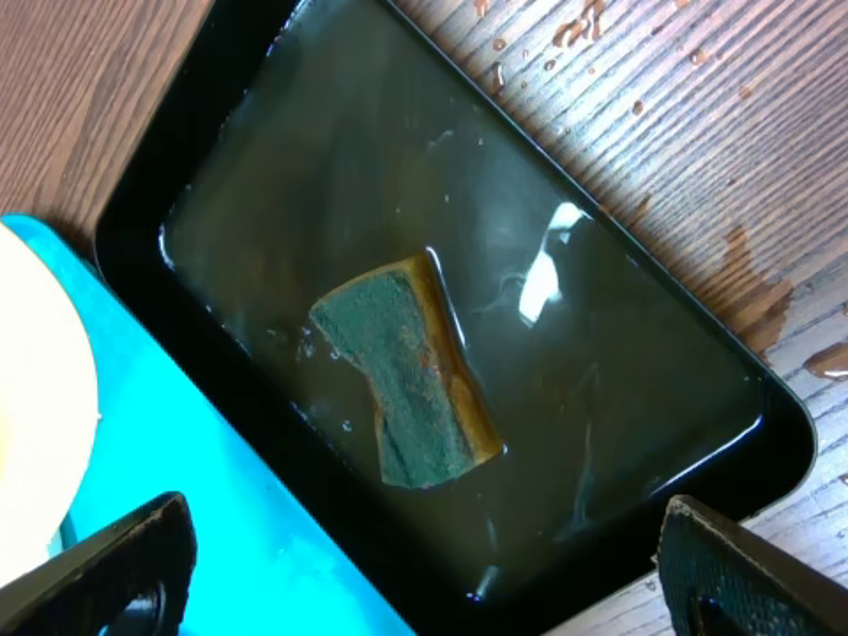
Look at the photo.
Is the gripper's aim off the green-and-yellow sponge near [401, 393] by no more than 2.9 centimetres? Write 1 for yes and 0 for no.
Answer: 0
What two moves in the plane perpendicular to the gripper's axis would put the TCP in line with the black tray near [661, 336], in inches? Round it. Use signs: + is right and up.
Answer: [4, -1]
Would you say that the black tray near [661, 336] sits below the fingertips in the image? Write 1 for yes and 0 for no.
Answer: 0
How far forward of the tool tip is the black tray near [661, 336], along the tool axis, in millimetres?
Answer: 127
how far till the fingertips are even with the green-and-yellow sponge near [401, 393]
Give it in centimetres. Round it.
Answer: 14
